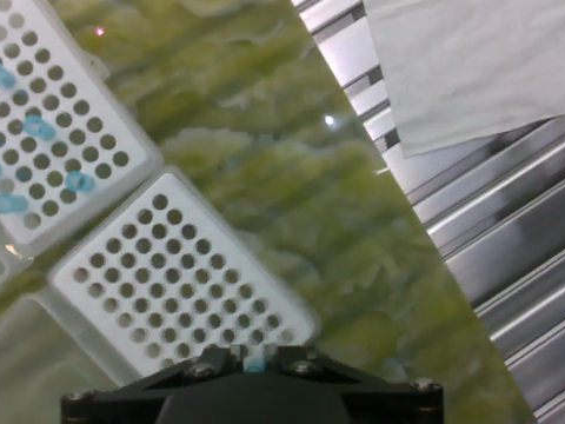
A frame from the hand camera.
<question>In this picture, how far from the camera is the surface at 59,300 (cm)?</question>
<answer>31.8 cm from the camera.</answer>
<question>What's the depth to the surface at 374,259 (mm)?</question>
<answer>Approximately 342 mm.</answer>
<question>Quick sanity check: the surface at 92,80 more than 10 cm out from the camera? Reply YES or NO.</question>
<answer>YES.</answer>
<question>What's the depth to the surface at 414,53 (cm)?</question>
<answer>Approximately 34.3 cm.</answer>
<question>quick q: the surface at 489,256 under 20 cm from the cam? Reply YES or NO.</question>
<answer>NO.</answer>
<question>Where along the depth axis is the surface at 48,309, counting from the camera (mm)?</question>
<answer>Approximately 318 mm.</answer>
